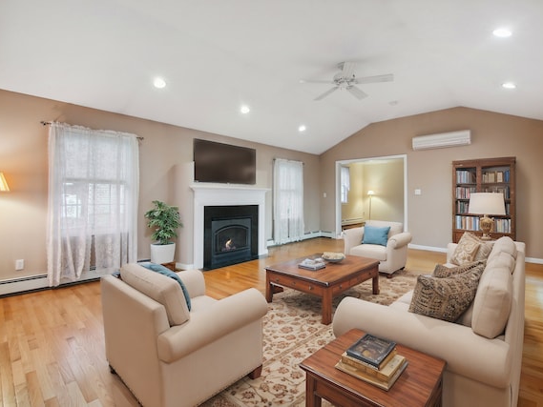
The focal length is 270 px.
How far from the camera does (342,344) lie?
1.43 meters

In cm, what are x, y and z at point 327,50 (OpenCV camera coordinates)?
(73, -197, 351)

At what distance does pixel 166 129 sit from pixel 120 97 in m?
0.98

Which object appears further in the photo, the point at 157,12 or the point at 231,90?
the point at 231,90

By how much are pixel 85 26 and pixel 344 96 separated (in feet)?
13.4

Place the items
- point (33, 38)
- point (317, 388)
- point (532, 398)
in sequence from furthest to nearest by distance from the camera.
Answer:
point (33, 38) → point (532, 398) → point (317, 388)

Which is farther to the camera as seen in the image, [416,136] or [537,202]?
[416,136]

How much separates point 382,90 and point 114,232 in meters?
5.10

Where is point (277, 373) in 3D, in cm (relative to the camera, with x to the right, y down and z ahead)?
(4, 122, 197)

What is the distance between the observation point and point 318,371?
1.23 metres

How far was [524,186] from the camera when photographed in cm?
497

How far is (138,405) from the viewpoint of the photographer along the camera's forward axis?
1702mm

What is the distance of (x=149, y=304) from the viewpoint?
4.81ft

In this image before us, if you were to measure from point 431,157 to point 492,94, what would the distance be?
193cm

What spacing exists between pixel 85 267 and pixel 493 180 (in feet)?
23.8

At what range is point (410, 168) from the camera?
635 cm

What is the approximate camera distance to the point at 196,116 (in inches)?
195

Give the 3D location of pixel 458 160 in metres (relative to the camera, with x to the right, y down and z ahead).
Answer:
(3.89, -0.89, 5.56)

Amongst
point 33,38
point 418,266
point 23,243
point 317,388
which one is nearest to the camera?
point 317,388

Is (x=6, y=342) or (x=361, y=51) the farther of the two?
(x=361, y=51)

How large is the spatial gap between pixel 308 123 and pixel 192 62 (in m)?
3.12

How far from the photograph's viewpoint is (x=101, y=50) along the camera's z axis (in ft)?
10.6

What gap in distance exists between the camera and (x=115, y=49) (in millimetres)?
3261
